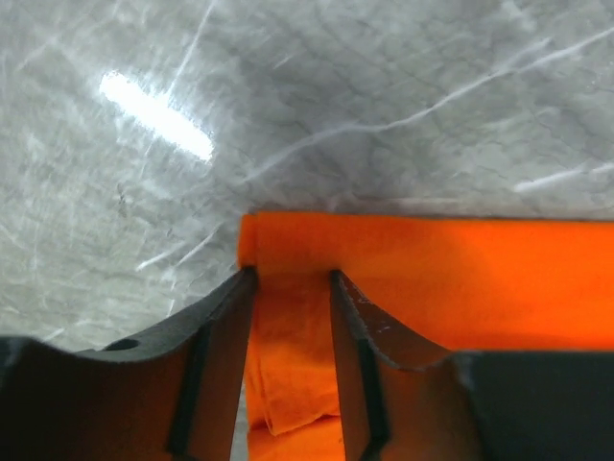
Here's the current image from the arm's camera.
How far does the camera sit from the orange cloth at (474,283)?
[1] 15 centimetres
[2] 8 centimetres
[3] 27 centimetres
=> 1
